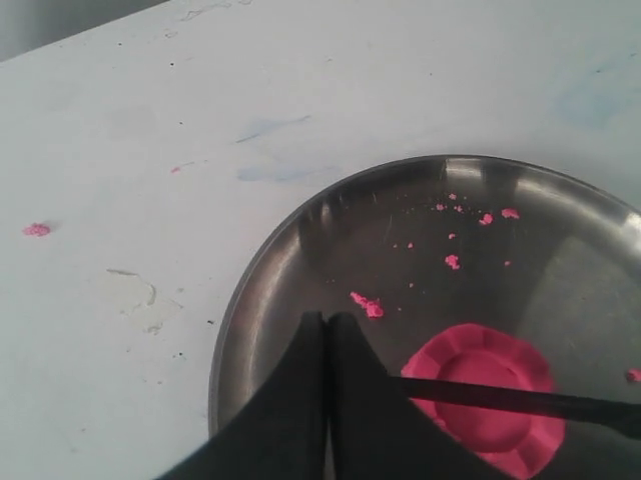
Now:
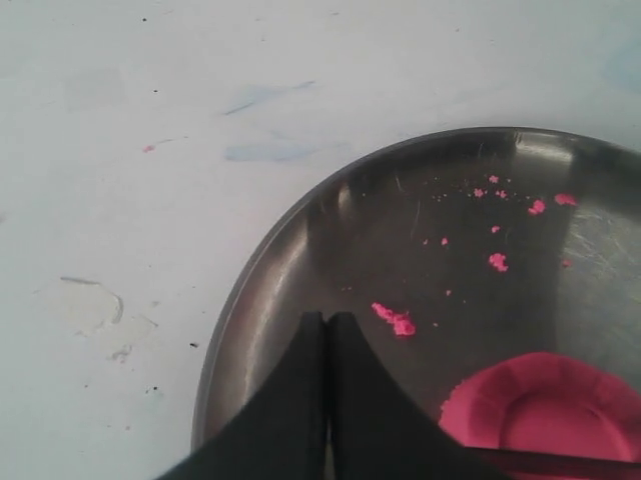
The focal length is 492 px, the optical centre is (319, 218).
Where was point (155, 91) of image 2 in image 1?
[180, 123]
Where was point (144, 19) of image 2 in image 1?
[172, 64]
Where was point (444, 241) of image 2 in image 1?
[410, 245]
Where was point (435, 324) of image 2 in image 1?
[399, 308]
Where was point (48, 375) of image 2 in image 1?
[98, 343]
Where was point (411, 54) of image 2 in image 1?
[391, 94]
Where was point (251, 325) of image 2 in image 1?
[255, 307]
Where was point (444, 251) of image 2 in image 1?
[409, 253]
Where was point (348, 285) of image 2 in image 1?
[331, 278]
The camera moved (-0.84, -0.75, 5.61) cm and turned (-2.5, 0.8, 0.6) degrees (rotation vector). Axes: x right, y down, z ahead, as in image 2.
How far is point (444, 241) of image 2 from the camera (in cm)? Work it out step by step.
In image 1: (410, 245)
Lens distortion: small
Without the rotation = (410, 245) rotated by (2.5, -0.8, -0.6) degrees = (403, 223)
Disparity in x = 403 - 444 = -41 px
Pixels from centre = 403 - 319 = 84 px
Depth = (focal length · move right - pixels from centre · move ahead) / disparity = (492 · (-0.84) - 84 · 5.61) / (-41) = (-413.28 - 471.24) / (-41) = -884.52 / (-41) = 21.6 cm
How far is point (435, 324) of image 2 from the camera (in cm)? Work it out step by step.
In image 1: (399, 308)
Lens distortion: small
Without the rotation = (399, 308) rotated by (2.5, -0.8, -0.6) degrees = (392, 285)
Disparity in x = 392 - 435 = -43 px
Pixels from centre = 392 - 319 = 73 px
Depth = (focal length · move right - pixels from centre · move ahead) / disparity = (492 · (-0.84) - 73 · 5.61) / (-43) = (-413.28 - 409.53) / (-43) = -822.81 / (-43) = 19.1 cm
